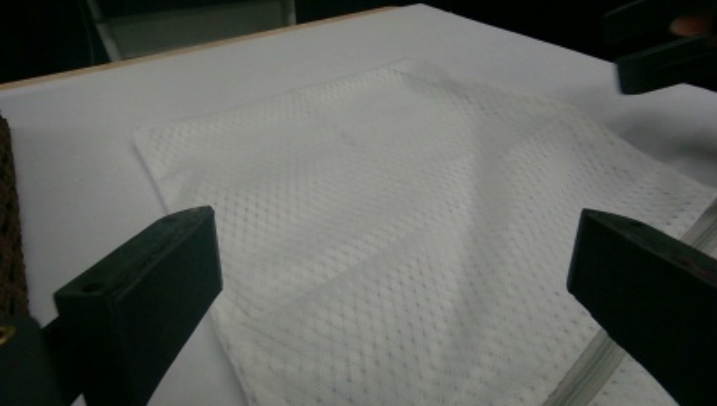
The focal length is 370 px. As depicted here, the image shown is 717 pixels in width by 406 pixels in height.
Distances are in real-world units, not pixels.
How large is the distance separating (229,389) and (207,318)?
0.118 feet

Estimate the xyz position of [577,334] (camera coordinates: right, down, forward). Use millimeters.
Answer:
(101, 61, 169)

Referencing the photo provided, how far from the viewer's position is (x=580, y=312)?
177 millimetres

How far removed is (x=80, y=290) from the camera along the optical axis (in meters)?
0.06

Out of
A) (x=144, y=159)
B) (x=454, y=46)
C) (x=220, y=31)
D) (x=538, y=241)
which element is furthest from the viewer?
(x=220, y=31)

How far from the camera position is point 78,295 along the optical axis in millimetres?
53

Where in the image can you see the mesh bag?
(381, 222)

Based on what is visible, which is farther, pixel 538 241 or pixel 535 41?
pixel 535 41

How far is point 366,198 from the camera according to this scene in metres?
0.23

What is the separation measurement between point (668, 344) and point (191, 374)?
0.16 meters

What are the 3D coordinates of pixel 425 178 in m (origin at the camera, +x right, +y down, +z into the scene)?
(0.045, -0.017, 0.250)

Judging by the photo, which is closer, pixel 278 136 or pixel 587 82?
pixel 278 136

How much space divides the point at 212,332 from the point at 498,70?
14.71 inches

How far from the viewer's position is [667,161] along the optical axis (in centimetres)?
27.5

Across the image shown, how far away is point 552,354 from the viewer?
0.16 meters

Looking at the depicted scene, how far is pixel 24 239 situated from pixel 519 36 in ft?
1.76

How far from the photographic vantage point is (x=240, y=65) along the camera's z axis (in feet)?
1.27

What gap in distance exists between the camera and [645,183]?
0.832 feet

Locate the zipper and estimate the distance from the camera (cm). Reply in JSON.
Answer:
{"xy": [594, 362], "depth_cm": 16.1}
